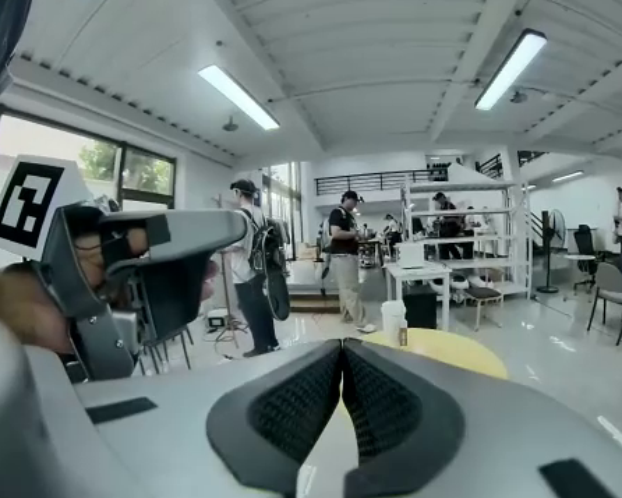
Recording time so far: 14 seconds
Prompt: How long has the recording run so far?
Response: The recording has run for 14 seconds so far.

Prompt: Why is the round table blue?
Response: It's not blue; it's yellow.

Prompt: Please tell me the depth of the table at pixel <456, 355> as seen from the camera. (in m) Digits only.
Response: 0.62

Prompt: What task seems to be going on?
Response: Operating a hand-held gripper

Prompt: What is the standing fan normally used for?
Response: Moving air to cool people

